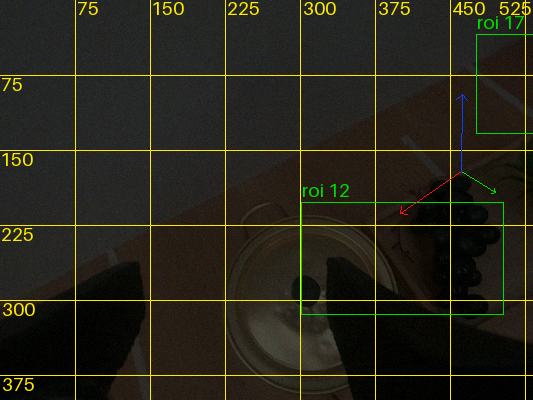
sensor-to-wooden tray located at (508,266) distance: 14.1 inches.
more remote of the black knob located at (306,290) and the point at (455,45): The point at (455,45).
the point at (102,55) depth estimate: 10.1 inches.
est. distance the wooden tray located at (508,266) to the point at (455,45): 12.3 inches.
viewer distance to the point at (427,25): 15.8 inches.
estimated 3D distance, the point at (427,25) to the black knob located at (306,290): 14.1 inches.
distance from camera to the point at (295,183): 18.4 inches.
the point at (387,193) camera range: 17.1 inches.
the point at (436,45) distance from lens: 17.3 inches.
